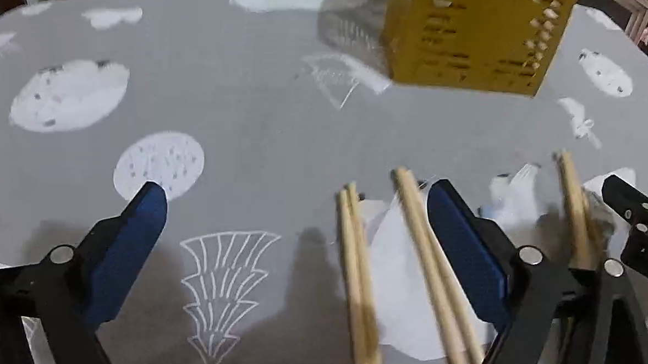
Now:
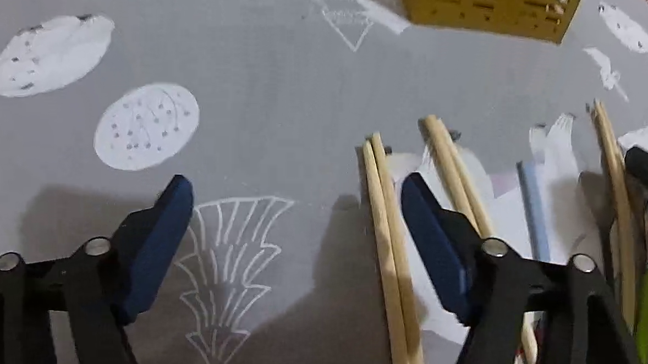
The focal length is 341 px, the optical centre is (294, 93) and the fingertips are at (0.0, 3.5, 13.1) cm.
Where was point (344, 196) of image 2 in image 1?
[322, 233]
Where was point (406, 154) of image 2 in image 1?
[377, 201]
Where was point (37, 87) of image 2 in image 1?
[59, 125]
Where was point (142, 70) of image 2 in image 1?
[155, 117]
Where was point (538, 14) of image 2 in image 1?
[512, 71]
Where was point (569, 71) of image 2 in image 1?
[539, 122]
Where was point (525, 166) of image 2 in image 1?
[484, 211]
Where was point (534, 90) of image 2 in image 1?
[502, 142]
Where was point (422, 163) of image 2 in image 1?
[390, 208]
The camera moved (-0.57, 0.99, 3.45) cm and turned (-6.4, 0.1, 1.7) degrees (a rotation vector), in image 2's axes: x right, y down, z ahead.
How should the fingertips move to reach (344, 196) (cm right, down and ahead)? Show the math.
In image 1: (322, 233)
Lens distortion: small
With the camera's turn undone = (322, 233) rotated by (6.4, -0.1, -1.7) degrees = (324, 189)
Disparity in x = 324 − 344 = -20 px
Pixels from centre = 324 − 294 = 30 px
Depth = (focal length × move right − pixels from centre × move ahead) ÷ disparity = (341 × (-0.57) − 30 × 3.45) ÷ (-20) = (-194.37 − 103.5) ÷ (-20) = -297.87 ÷ (-20) = 14.9 cm
Right of the camera ≈ 2.3 cm
Down from the camera ≈ 4.7 cm
From the fingertips = (right, down, depth) − fingertips = (2.3, 4.7, 14.9) − (0.0, 3.5, 13.1) = (2.3, 1.2, 1.8) cm
Would the fingertips close on that exact spot? maybe
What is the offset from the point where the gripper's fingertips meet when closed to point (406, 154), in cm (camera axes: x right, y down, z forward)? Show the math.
In image 1: (377, 201)
Lens distortion: small
With the camera's turn undone = (377, 201) rotated by (6.4, -0.1, -1.7) degrees = (377, 158)
Disparity in x = 377 − 406 = -29 px
Pixels from centre = 377 − 294 = 83 px
Depth = (focal length × move right − pixels from centre × move ahead) ÷ disparity = (341 × (-0.57) − 83 × 3.45) ÷ (-29) = (-194.37 − 286.35) ÷ (-29) = -480.72 ÷ (-29) = 16.6 cm
Right of the camera ≈ 5.7 cm
Down from the camera ≈ 3.1 cm
From the fingertips = (right, down, depth) − fingertips = (5.7, 3.1, 16.6) − (0.0, 3.5, 13.1) = (5.7, -0.4, 3.5) cm
Would the fingertips close on that exact spot? no
